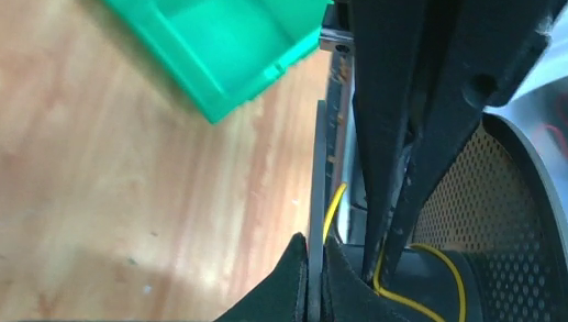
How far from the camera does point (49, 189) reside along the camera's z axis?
0.367m

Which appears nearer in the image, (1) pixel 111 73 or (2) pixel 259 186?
(1) pixel 111 73

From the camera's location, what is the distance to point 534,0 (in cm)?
10.2

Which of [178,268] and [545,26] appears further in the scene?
[178,268]

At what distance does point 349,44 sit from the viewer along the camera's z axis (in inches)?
7.42

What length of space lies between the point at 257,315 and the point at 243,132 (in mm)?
395

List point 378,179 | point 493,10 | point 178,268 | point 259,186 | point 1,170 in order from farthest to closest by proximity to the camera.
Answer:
point 259,186 > point 178,268 > point 1,170 > point 378,179 > point 493,10

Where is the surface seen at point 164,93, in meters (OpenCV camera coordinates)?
(-0.108, -0.061, 0.442)

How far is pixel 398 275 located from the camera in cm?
18.2

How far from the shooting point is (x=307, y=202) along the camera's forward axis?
483 millimetres

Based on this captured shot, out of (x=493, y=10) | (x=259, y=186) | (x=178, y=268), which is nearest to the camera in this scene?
(x=493, y=10)

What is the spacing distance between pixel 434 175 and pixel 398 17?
0.050m

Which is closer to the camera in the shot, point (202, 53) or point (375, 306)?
point (375, 306)

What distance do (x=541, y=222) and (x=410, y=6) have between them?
8.1cm

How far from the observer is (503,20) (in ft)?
0.354

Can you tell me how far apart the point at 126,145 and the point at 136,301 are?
129mm

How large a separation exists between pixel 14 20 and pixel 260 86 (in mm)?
202

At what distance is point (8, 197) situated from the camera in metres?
0.352

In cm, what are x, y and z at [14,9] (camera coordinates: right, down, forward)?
(-21.6, -12.2, 39.8)

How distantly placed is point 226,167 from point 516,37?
1.171 feet

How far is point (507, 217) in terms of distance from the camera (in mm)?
161

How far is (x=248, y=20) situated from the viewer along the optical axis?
518mm

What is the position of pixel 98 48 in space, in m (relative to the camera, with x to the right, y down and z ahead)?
(-0.160, -0.096, 0.423)
